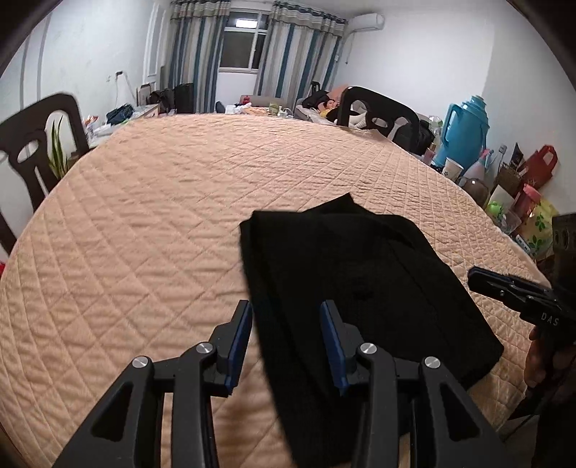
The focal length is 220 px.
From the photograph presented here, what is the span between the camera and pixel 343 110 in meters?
0.648

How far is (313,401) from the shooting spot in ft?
0.326

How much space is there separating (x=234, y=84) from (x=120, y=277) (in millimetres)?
4343

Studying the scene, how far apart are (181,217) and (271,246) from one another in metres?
0.113

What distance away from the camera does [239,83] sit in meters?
3.185

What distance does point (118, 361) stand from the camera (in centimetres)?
10.0

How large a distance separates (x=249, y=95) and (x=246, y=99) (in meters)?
1.765

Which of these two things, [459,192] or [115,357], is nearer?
[115,357]

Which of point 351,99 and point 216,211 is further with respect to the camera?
point 351,99

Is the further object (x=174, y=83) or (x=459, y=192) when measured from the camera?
(x=174, y=83)

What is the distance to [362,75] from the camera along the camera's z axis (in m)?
2.632

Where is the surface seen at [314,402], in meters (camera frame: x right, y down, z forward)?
(0.017, 0.084, 0.099)

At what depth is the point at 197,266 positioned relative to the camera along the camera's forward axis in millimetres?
170

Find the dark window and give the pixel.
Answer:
[241,43]

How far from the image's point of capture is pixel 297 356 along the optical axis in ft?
0.377

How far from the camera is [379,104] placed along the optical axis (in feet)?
2.183

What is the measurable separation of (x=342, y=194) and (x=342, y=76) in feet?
14.002

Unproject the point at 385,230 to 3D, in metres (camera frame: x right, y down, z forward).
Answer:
(0.096, -0.016, 0.195)
